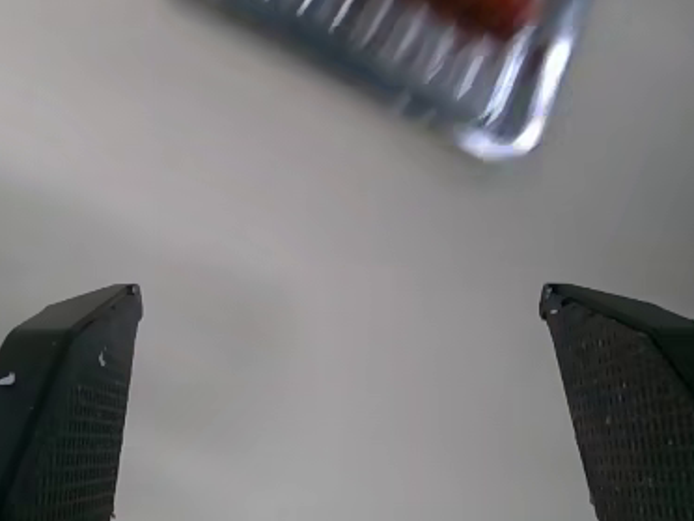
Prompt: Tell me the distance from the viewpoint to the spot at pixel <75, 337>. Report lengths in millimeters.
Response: Close to 76 mm.

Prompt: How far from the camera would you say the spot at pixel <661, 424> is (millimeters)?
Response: Looks like 77 mm.

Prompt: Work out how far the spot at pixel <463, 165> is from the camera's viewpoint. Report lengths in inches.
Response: About 9.3 in from the camera.

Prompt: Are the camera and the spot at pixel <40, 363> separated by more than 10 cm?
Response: no

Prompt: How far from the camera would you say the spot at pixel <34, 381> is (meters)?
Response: The depth is 0.069 m.

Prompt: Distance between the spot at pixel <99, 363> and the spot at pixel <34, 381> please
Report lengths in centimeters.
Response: Approximately 1.5 cm.

